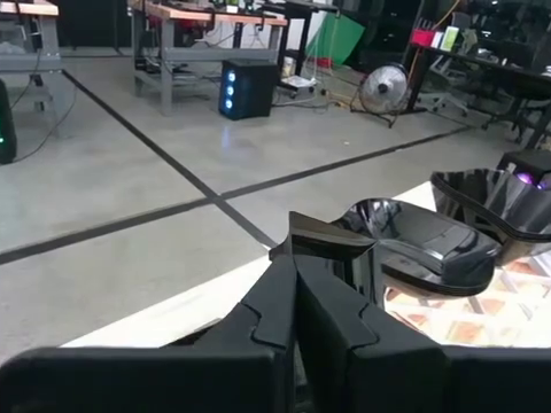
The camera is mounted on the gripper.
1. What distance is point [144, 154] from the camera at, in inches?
about 96.2 inches
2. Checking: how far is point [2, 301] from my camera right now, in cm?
about 127.4 centimetres
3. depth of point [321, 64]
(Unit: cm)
about 466.8 centimetres
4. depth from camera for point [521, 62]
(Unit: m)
about 3.449 metres
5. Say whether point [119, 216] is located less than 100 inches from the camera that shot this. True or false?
true
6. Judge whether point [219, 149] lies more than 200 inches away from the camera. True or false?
false
